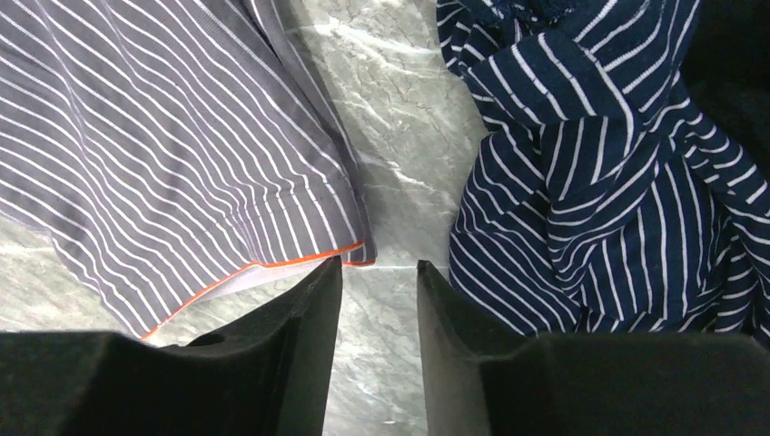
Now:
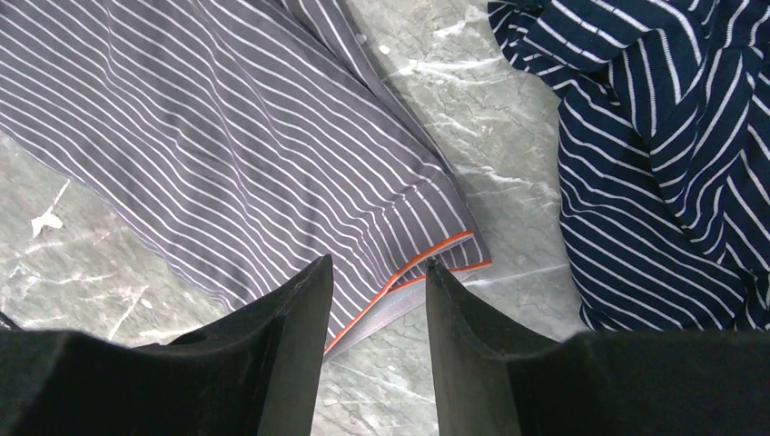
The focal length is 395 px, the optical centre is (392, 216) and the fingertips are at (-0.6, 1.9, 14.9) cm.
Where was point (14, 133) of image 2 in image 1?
out of view
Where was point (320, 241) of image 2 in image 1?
[185, 196]
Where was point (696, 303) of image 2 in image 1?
[541, 318]
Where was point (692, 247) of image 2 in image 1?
[554, 281]
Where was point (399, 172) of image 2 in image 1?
[289, 156]
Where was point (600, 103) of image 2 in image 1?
[524, 149]
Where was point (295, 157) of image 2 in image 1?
[157, 96]
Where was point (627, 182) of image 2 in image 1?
[522, 221]
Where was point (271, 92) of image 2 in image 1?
[123, 3]
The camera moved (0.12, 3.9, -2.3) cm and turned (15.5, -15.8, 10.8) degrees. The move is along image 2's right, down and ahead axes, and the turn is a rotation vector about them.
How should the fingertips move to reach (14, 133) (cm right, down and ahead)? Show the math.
Match in image 1: out of view, so can't triangulate
Depth ≈ 22.1 cm
Right of the camera ≈ -21.4 cm
Down from the camera ≈ -4.7 cm
From the fingertips = (right, down, depth) − fingertips = (-21.4, -4.7, 22.1) − (-0.6, 1.9, 14.9) = (-20.8, -6.6, 7.2) cm
If I closed now, would that point be between the fingertips? no
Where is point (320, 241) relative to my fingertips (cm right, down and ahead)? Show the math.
Match in image 1: (185, 196)
Lens distortion: small
Without the rotation = (185, 196) rotated by (-15.5, 15.8, -10.8) degrees = (314, 328)
Disparity in y = 328 − 241 = 87 px
Pixels from centre = 328 − 216 = 112 px
Depth = (focal length × move down − pixels from centre × move ahead) ÷ disparity = (395 × 3.9 − 112 × (-2.3)) ÷ 87 = (1540.5 − (-257.6)) ÷ 87 = 1798.1 ÷ 87 = 20.7 cm
Right of the camera = (x − centre x) × depth ÷ focal length = (320 − 392) × 20.7 ÷ 395 = -3.8 cm
Down from the camera = (y − centre y) × depth ÷ focal length = (241 − 216) × 20.7 ÷ 395 = 1.3 cm
From the fingertips = (right, down, depth) − fingertips = (-3.8, 1.3, 20.7) − (-0.6, 1.9, 14.9) = (-3.2, -0.6, 5.8) cm
If I closed now, would that point be between the fingertips? no
